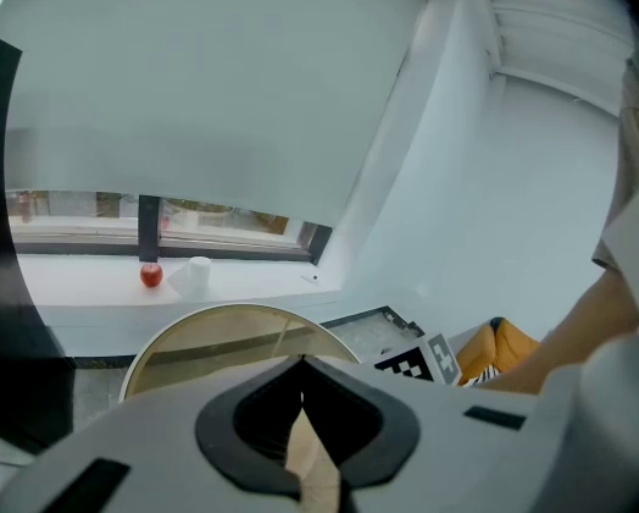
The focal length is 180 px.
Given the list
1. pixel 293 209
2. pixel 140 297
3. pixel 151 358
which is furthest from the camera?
pixel 293 209

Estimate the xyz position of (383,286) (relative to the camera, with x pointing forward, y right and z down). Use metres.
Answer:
(1.423, 0.510, 0.234)

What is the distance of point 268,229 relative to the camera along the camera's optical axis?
1.108 meters

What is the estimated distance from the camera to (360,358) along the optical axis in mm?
1130

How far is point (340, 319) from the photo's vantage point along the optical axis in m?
1.302

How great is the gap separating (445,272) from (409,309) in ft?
1.650

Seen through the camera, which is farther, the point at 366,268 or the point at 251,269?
the point at 366,268

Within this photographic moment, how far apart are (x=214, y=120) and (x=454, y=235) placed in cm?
185.2

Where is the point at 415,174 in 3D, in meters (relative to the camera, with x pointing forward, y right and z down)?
(0.912, 0.522, -0.447)

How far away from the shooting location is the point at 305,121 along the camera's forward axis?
0.646 metres

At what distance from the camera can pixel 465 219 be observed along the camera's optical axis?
1.405 meters

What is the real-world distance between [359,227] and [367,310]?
0.834 meters

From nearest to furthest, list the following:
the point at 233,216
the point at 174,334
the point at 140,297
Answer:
the point at 174,334 < the point at 140,297 < the point at 233,216

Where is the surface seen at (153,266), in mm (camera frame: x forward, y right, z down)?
(485, -565, 29)

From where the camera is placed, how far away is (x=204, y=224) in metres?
0.869

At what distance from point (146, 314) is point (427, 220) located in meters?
1.675

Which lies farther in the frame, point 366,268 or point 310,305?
point 366,268

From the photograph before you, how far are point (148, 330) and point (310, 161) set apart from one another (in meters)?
0.915

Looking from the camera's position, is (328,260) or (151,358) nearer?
(151,358)

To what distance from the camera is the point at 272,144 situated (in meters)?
0.625

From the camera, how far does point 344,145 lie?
2.663ft

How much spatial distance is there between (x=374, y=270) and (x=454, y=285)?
3.006 ft

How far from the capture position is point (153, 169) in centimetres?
42.2
